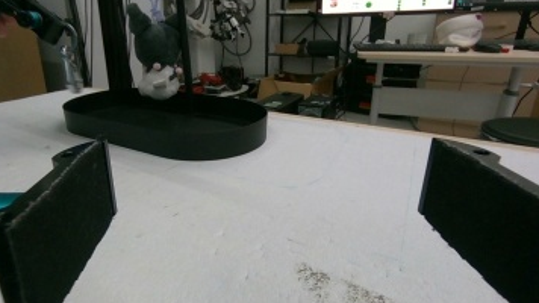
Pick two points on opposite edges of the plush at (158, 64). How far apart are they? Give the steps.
Physical size ≈ 10.8 cm
Opposite edges: (152, 20), (164, 99)
Size in the image = √((164 − 152)² + (99 − 20)²) = 80 px
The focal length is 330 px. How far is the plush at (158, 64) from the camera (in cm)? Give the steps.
Distance = focal length × physical size ÷ size in the image = 330 × 10.8 ÷ 80 = 44.6 cm
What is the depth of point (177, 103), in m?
0.515
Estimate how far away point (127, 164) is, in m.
0.330
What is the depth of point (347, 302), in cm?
16.5
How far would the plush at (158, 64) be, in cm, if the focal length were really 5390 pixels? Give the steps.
Distance = focal length × physical size ÷ size in the image = 5390 × 10.8 ÷ 80 = 727.7 cm
